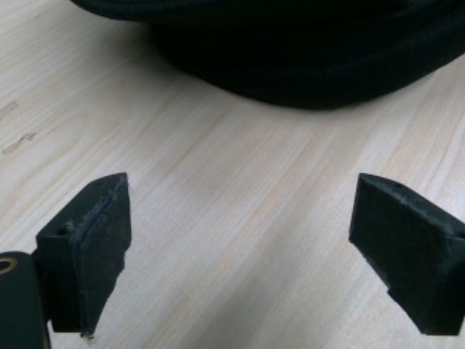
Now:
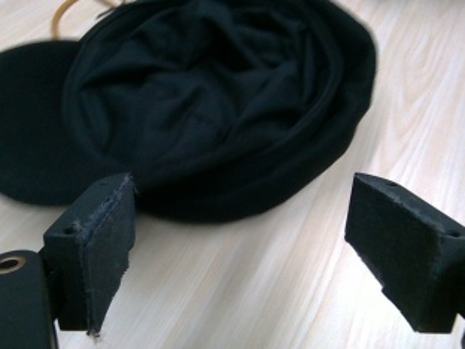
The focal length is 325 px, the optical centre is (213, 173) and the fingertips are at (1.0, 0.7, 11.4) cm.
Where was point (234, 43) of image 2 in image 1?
out of view
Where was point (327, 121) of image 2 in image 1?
out of view
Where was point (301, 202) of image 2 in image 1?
[408, 101]
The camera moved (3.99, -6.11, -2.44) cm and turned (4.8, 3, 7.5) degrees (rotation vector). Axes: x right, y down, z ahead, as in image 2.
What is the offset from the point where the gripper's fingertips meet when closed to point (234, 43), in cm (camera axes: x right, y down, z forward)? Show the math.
Same point in image 1: out of view, so can't triangulate
Depth by eye ≈ 25.5 cm
Right of the camera = (x − centre x) × depth ÷ focal length = (234 − 213) × 25.5 ÷ 325 = 1.6 cm
Down from the camera = (y − centre y) × depth ÷ focal length = (43 − 173) × 25.5 ÷ 325 = -10.2 cm
Offset = (right, down, depth) − fingertips = (1.6, -10.2, 25.5) − (1.0, 0.7, 11.4) = (0.6, -10.9, 14.1) cm
Between the fingers? no
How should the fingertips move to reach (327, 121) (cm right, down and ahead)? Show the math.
Same point in image 1: out of view, so can't triangulate
Depth by eye ≈ 22.4 cm
Right of the camera = (x − centre x) × depth ÷ focal length = (327 − 213) × 22.4 ÷ 325 = 7.9 cm
Down from the camera = (y − centre y) × depth ÷ focal length = (121 − 173) × 22.4 ÷ 325 = -3.6 cm
Offset = (right, down, depth) − fingertips = (7.9, -3.6, 22.4) − (1.0, 0.7, 11.4) = (6.9, -4.3, 11.0) cm
Between the fingers? no
